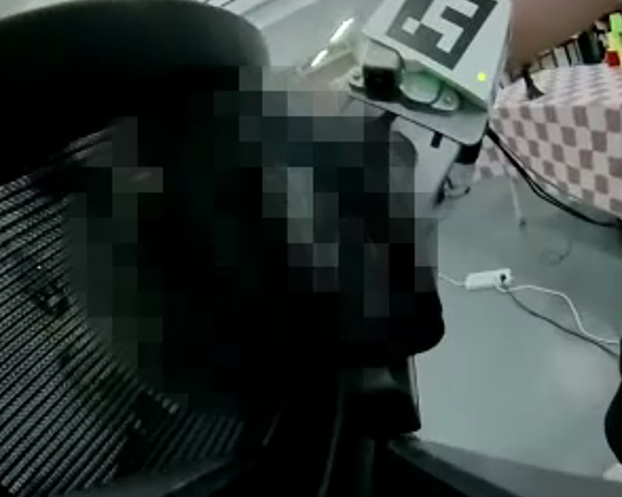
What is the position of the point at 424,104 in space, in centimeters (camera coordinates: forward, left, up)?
(21.9, -8.2, 10.7)

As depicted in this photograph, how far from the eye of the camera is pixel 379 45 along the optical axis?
0.206 meters

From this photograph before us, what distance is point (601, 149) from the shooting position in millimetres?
802

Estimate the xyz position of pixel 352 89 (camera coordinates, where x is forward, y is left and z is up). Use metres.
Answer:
(0.234, -0.031, 0.123)

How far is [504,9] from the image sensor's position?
0.180m

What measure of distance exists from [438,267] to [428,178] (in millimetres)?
1513

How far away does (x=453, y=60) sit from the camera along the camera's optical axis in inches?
7.54

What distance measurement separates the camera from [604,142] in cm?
77.9

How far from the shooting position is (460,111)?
213 millimetres

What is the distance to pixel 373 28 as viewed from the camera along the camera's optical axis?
0.671 feet

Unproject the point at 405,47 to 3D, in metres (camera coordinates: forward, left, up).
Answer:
(0.200, -0.064, 0.141)

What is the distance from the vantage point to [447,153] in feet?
0.727

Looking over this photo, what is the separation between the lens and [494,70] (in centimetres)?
18.6
